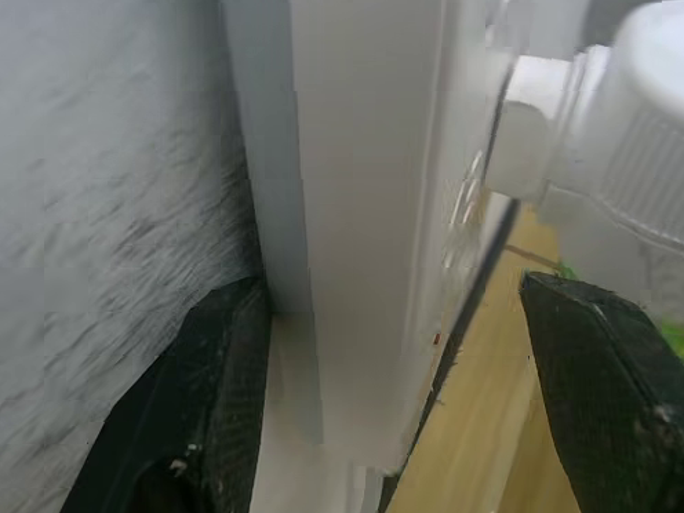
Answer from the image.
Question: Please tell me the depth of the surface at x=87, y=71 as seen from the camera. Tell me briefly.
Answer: Roughly 0.060 m from the viewpoint.

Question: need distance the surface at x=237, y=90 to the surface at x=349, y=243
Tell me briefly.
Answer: It's about 0.026 m.

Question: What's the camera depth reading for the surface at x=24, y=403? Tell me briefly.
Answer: Around 0.063 m.

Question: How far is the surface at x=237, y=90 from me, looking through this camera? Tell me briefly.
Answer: I'd say 0.067 m.

